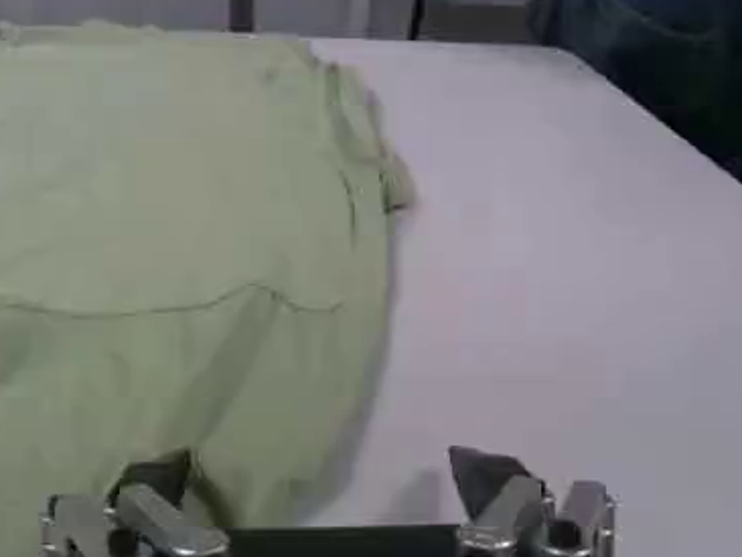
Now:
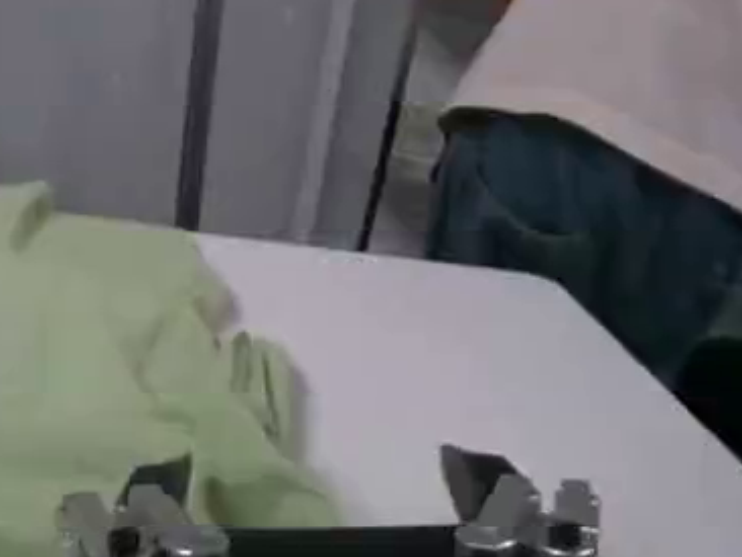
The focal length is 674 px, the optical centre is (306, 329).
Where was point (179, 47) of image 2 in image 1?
out of view
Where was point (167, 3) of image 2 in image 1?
out of view
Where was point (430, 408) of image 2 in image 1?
[458, 100]
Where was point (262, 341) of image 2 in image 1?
[328, 62]
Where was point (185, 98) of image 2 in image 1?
out of view
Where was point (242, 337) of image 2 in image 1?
[313, 58]
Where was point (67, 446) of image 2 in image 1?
[203, 118]
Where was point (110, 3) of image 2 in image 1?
out of view
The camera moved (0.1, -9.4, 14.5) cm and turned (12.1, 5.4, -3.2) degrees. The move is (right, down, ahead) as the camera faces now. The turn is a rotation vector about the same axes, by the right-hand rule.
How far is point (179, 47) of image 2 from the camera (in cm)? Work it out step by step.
Same point in image 1: out of view, so can't triangulate
Depth ≈ 158.7 cm
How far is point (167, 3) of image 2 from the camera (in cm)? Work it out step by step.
Same point in image 1: out of view, so can't triangulate
Depth ≈ 153.9 cm
